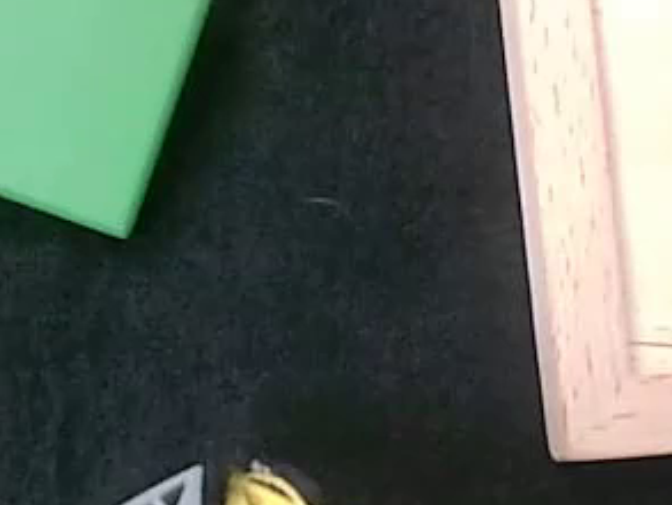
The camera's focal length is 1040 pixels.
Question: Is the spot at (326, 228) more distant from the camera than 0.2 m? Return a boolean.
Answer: False

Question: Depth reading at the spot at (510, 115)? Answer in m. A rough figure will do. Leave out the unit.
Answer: 0.15

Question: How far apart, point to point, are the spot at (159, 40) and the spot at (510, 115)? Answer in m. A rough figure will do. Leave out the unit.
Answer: 0.05

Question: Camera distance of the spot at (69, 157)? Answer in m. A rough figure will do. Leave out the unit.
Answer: 0.13

